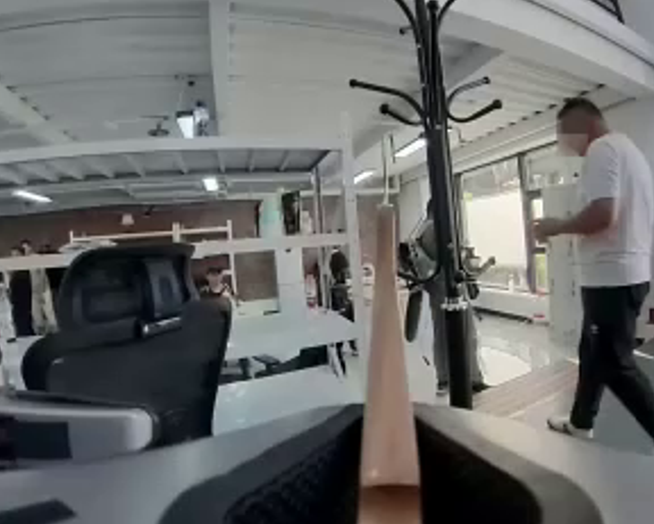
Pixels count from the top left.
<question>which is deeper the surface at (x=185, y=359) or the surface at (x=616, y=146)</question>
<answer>the surface at (x=616, y=146)</answer>
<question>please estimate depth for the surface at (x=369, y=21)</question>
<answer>208.7 centimeters</answer>
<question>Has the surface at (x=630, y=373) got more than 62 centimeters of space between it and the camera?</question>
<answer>yes</answer>
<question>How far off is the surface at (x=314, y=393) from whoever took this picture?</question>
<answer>172.6 centimeters</answer>
